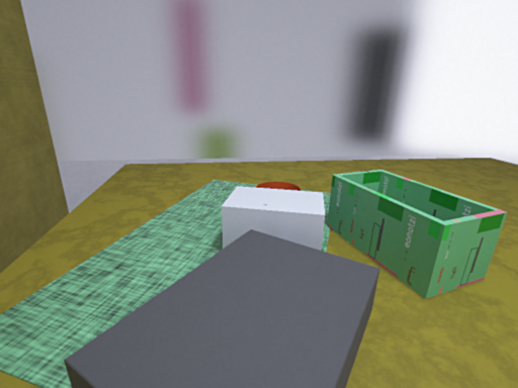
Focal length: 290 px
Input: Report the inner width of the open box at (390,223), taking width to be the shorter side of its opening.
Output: Approx. 3.2 inches.
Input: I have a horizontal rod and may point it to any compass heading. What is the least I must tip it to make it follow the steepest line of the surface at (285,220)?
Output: Approx. 90°.
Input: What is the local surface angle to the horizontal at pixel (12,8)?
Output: Approx. 90°.
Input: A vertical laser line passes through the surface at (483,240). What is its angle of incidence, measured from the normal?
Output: Approx. 90°.
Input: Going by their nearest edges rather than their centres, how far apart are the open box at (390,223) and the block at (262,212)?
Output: Approx. 1.3 inches.
